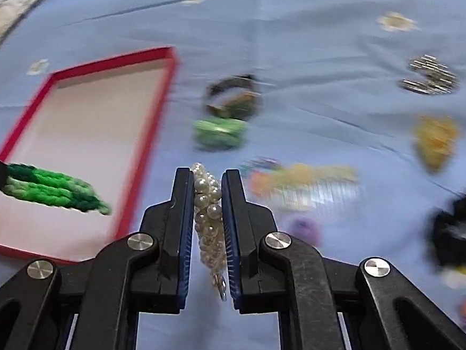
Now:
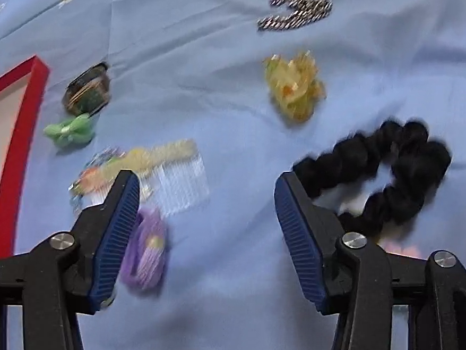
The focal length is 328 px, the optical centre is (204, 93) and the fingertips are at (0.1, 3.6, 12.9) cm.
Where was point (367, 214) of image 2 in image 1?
out of view
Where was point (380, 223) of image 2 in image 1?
out of view
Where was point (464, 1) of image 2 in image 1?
out of view
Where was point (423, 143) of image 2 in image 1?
out of view
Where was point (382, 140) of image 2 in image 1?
out of view
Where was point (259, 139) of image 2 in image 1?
[406, 177]
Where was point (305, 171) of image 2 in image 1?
[447, 208]
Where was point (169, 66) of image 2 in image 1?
[322, 98]
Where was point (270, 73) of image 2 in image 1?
[426, 128]
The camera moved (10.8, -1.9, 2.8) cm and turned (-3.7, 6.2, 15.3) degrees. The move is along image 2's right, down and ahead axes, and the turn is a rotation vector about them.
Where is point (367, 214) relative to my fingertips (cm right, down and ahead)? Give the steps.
Same point in image 1: out of view, so can't triangulate
Depth ~ 12.9 cm
Right of the camera ~ 7.4 cm
Down from the camera ~ 5.5 cm
Offset = (right, down, depth) - fingertips = (7.4, 5.5, 12.9) - (0.1, 3.6, 12.9) = (7.3, 1.9, 0.0) cm
Would the fingertips close on that exact spot? no
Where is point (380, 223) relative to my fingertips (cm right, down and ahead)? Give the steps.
Same point in image 1: out of view, so can't triangulate
Depth ~ 12.4 cm
Right of the camera ~ 8.0 cm
Down from the camera ~ 5.9 cm
Offset = (right, down, depth) - fingertips = (8.0, 5.9, 12.4) - (0.1, 3.6, 12.9) = (7.9, 2.3, -0.5) cm
Would the fingertips close on that exact spot? no
